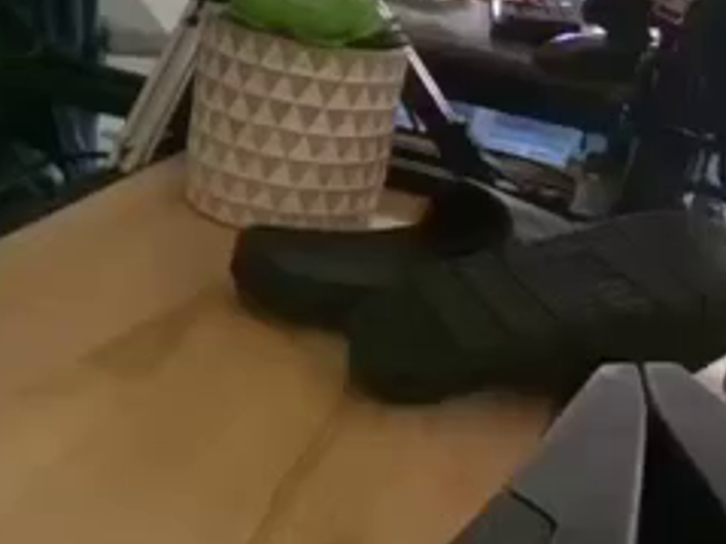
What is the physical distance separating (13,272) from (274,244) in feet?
0.437

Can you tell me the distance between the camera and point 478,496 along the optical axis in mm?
418

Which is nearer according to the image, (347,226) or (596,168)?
(347,226)

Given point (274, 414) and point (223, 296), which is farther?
point (223, 296)

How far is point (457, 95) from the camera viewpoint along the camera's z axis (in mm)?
1155

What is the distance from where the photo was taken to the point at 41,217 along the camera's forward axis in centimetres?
63.2

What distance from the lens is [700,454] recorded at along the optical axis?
0.256 feet

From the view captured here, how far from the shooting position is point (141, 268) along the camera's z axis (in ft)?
1.911

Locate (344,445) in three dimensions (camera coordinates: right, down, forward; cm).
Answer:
(-0.6, 7.5, 44.2)

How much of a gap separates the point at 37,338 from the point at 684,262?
32.6 centimetres

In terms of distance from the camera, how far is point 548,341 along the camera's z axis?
480 mm

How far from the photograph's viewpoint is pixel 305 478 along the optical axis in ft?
1.364

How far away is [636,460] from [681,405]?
14 mm

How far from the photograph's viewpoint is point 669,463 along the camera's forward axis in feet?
0.268

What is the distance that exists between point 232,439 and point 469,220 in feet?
0.754

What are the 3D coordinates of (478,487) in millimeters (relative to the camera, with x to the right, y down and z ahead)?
(51, 93, 425)

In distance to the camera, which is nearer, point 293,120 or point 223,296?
point 223,296

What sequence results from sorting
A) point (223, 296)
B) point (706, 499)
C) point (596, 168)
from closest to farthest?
point (706, 499) → point (223, 296) → point (596, 168)

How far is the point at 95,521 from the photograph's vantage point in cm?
37.8

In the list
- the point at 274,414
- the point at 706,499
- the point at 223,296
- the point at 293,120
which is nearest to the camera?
the point at 706,499

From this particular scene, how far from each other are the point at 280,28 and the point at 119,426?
29.9 centimetres

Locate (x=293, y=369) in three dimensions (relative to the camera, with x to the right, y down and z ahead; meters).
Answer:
(-0.031, 0.047, 0.500)

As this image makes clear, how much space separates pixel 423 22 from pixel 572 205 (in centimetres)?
52.6
